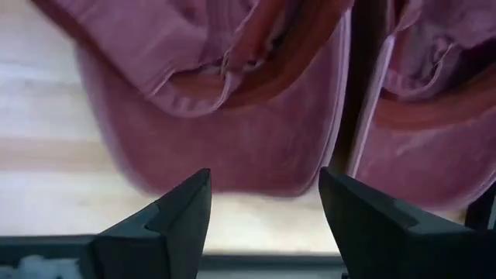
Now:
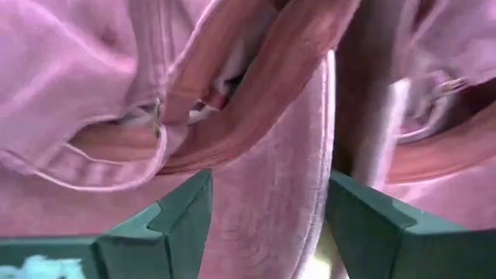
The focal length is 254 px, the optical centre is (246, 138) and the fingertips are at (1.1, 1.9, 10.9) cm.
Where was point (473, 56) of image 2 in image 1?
[467, 26]
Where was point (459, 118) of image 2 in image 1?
[461, 78]
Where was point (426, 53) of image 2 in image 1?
[431, 24]
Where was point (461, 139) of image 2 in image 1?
[459, 97]
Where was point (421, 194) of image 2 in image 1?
[421, 143]
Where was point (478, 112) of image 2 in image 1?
[478, 74]
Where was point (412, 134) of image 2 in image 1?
[418, 91]
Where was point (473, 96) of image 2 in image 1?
[473, 59]
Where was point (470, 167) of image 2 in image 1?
[466, 120]
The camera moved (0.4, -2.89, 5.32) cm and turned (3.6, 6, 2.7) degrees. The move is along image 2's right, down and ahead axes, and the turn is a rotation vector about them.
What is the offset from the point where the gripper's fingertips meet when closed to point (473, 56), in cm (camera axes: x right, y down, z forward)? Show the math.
Match in image 1: (467, 26)
Lens distortion: small
With the camera's turn undone = (467, 26) rotated by (-3.6, -6, -2.7) degrees = (415, 44)
Parallax in x = 415 - 473 = -58 px
Pixels from centre = 415 - 246 = 169 px
Depth = (focal length · move right - pixels from centre · move ahead) / parallax = (254 · 0.4 - 169 · 5.32) / (-58) = (101.6 - 899.08) / (-58) = -797.48 / (-58) = 13.7 cm
Right of the camera ≈ 12.4 cm
Down from the camera ≈ -4.5 cm
Offset = (right, down, depth) - fingertips = (12.4, -4.5, 13.7) - (1.1, 1.9, 10.9) = (11.3, -6.4, 2.8) cm
Between the fingers? no
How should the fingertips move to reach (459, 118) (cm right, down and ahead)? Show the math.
Match in image 1: (461, 78)
Lens distortion: small
With the camera's turn undone = (461, 78) rotated by (-3.6, -6, -2.7) degrees = (414, 90)
Parallax in x = 414 - 459 = -45 px
Pixels from centre = 414 - 246 = 168 px
Depth = (focal length · move right - pixels from centre · move ahead) / parallax = (254 · 0.4 - 168 · 5.32) / (-45) = (101.6 - 893.76) / (-45) = -792.16 / (-45) = 17.6 cm
Right of the camera ≈ 15.0 cm
Down from the camera ≈ -1.4 cm
Offset = (right, down, depth) - fingertips = (15.0, -1.4, 17.6) - (1.1, 1.9, 10.9) = (13.9, -3.3, 6.7) cm
Between the fingers? no
